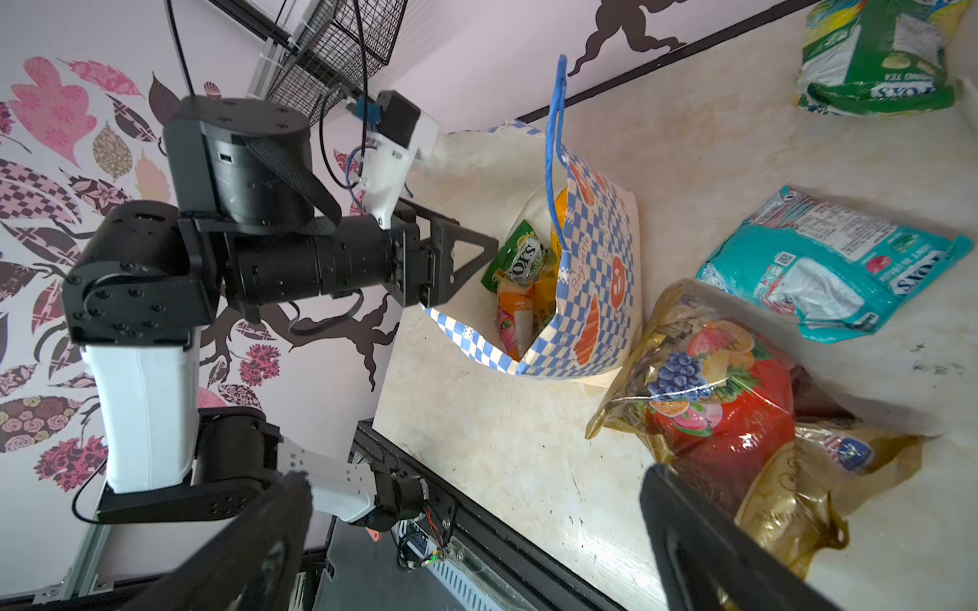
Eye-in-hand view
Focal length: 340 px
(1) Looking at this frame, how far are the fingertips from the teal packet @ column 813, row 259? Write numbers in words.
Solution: Sixteen inches.
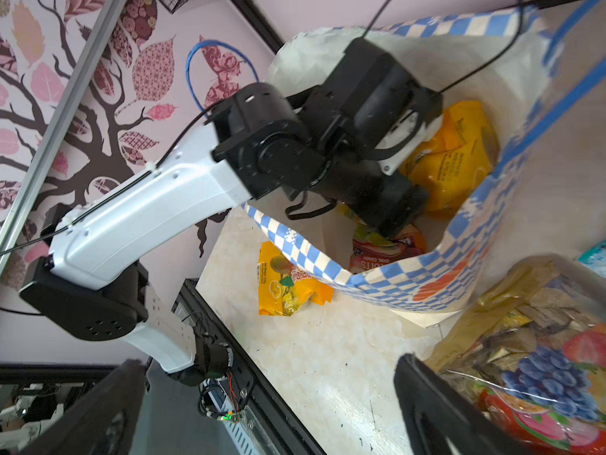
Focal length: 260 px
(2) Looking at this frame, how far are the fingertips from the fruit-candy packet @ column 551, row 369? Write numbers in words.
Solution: Eleven inches.
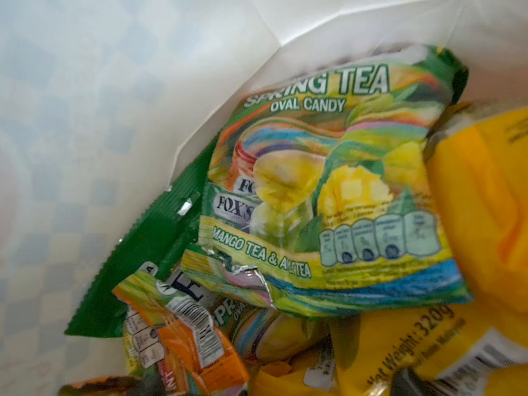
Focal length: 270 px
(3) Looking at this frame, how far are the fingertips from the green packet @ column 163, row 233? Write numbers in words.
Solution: Four inches.
